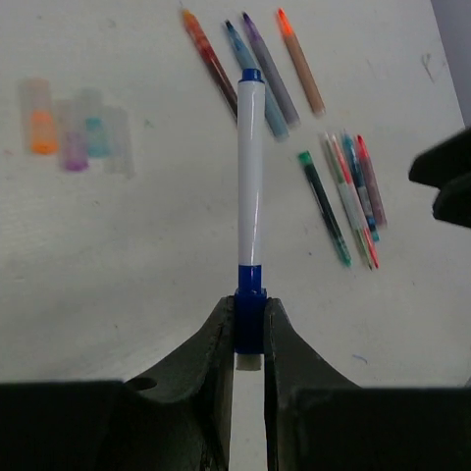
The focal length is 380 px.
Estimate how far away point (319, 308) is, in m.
0.34
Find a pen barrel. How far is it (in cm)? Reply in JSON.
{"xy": [298, 58], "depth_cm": 36.2}
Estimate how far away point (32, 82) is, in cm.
21.0
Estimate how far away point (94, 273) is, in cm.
21.7
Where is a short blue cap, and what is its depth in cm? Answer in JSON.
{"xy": [250, 74], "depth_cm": 13.6}
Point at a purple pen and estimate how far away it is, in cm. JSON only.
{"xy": [265, 61], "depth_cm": 32.8}
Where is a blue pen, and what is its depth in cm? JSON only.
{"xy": [274, 117], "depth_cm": 32.5}
